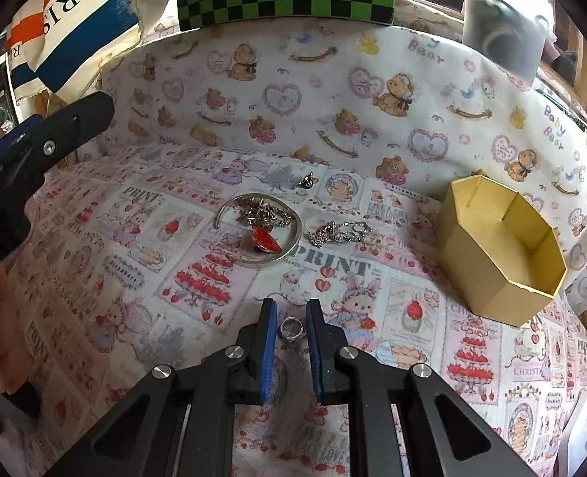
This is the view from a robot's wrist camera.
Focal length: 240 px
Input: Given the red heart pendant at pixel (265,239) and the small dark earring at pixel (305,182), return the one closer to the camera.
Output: The nearer one is the red heart pendant.
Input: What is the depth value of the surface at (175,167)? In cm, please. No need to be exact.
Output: Looks like 22 cm.
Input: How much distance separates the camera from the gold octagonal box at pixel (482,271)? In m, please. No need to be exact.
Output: Around 0.11 m.
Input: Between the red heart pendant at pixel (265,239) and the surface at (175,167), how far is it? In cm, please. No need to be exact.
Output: Somewhere around 15 cm.
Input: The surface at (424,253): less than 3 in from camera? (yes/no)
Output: No
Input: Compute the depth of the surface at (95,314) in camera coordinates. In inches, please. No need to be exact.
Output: It's roughly 4 in from the lens.
